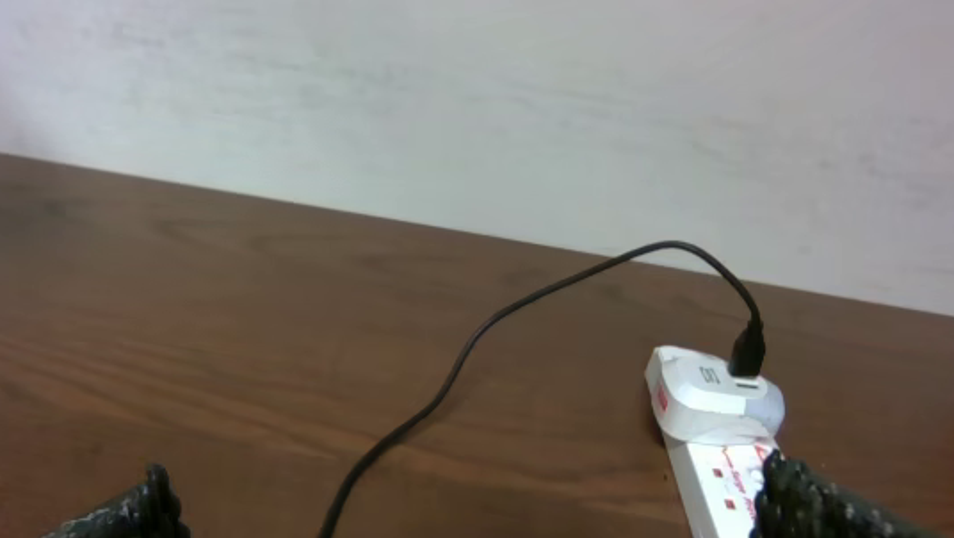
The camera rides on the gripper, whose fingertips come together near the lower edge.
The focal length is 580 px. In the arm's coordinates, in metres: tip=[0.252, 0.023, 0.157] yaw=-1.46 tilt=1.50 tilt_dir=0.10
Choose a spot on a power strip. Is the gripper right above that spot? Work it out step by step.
Power strip: pixel (719, 478)
Going straight down, the gripper lands: below the picture
Error right in the picture ≈ 0.156 m
Error up in the picture ≈ 0.166 m
Picture right, in the arm's axes = (cos(yaw), sin(yaw)) = (cos(-1.46), sin(-1.46)) = (0.111, -0.994)
Picture up, in the arm's axes = (-sin(yaw), cos(yaw)) = (0.994, 0.111)
Move = error right × picture right + error up × picture up = 0.156 × (0.111, -0.994) + 0.166 × (0.994, 0.111) = (0.182, -0.137) m
Goal = tip + move = (0.252, 0.023) + (0.182, -0.137) = (0.434, -0.114) m
Length of the move = √(0.182² + (-0.137)²) = 0.228 m
Lined up (within 0.02 m)? 0.228 ≥ 0.02, so no
